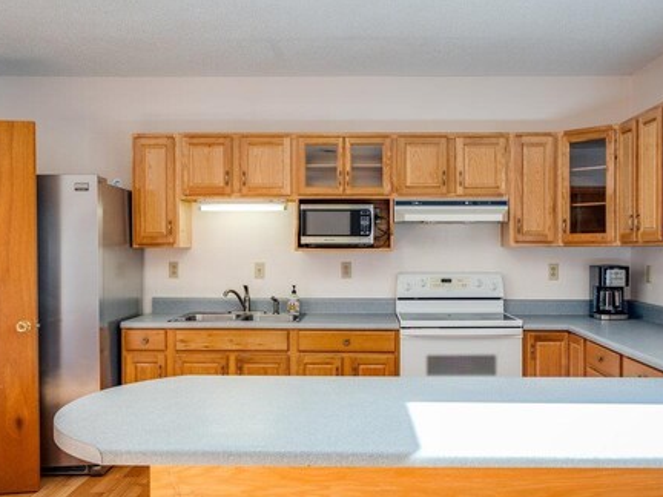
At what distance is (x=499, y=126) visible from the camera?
13.0 feet

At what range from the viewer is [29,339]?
123 inches

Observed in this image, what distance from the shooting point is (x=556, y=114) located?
3947 mm

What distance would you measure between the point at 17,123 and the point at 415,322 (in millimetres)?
2489

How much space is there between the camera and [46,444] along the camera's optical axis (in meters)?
3.35

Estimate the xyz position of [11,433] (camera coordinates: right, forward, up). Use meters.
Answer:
(-1.71, 3.13, -0.99)

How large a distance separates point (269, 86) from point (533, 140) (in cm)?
191

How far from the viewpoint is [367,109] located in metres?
4.04

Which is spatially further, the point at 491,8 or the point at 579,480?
the point at 491,8

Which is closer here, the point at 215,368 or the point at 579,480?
the point at 579,480

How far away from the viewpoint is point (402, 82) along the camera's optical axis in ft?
13.2

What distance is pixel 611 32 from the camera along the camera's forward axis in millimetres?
3089

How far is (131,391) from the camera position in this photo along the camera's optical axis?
5.66ft

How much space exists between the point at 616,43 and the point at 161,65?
2921 millimetres

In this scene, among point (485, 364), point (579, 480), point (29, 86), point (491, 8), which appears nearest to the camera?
point (579, 480)

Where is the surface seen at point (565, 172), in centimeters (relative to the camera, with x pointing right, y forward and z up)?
(155, 357, 50)

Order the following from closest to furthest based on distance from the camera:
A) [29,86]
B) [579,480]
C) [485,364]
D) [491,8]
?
[579,480], [491,8], [485,364], [29,86]

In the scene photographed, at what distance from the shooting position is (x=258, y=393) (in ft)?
5.54

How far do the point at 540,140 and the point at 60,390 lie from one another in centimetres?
335

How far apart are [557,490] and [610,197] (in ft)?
8.25

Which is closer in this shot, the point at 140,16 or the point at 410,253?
the point at 140,16

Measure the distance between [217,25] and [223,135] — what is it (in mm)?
825

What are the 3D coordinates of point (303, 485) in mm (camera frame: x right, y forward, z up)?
(-68, 1381, -585)
